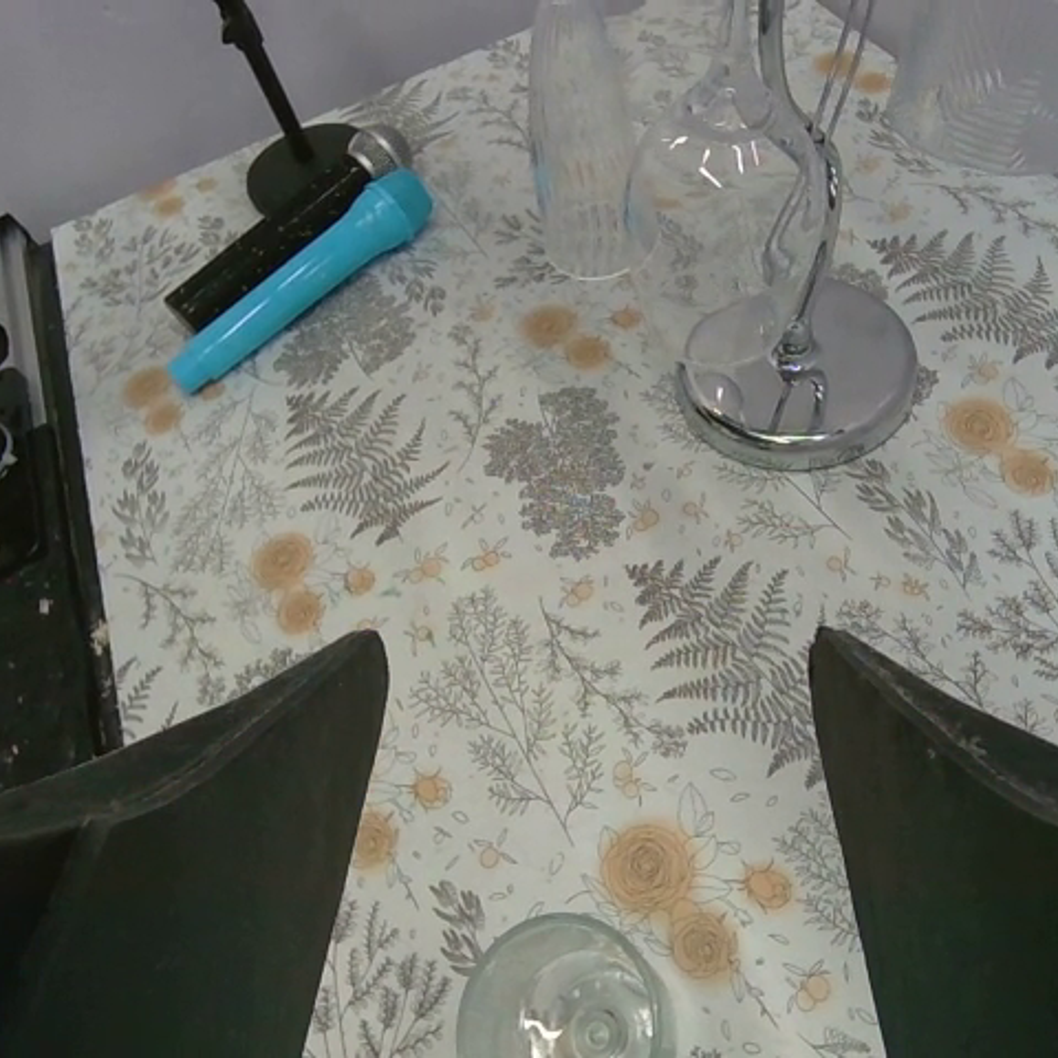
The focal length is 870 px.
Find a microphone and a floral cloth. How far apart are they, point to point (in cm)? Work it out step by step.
Microphone: pixel (375, 153), depth ≈ 67.5 cm
Floral cloth: pixel (455, 468), depth ≈ 54.9 cm
Offset across the image ≈ 27.1 cm
Depth offset = 67.5 − 54.9 = 12.6 cm
Straight-line distance = √(offset across the image² + depth offset²) = √(27.1² + 12.6²) = 29.9 cm
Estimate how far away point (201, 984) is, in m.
0.08
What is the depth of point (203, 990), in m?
0.08
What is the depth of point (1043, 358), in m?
0.53
